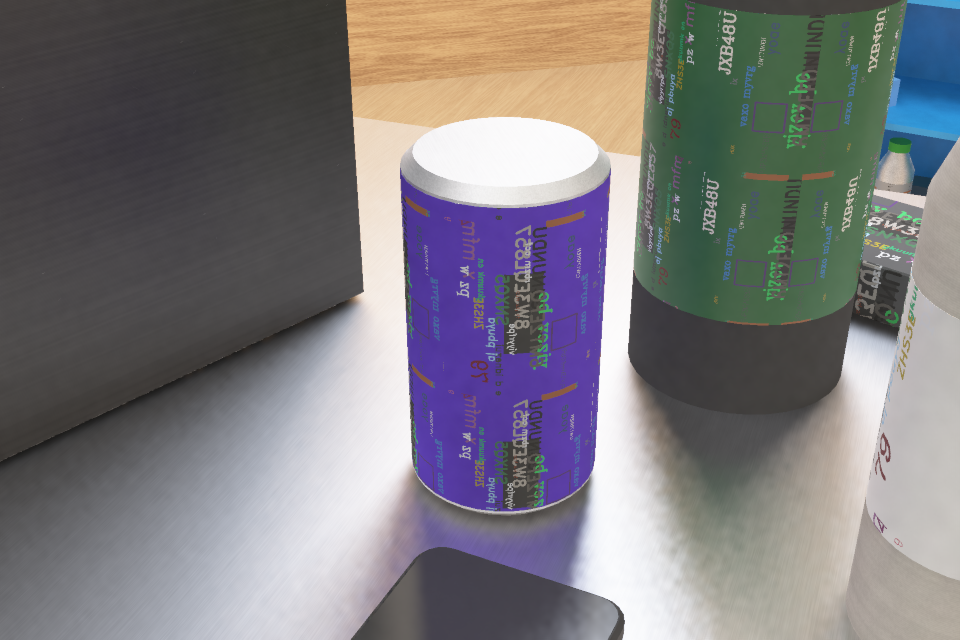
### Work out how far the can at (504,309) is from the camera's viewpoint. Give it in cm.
35.6

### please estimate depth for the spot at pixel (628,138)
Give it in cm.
255.8

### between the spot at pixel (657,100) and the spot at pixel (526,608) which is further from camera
spot at pixel (657,100)

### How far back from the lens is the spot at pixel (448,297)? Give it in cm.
36.0

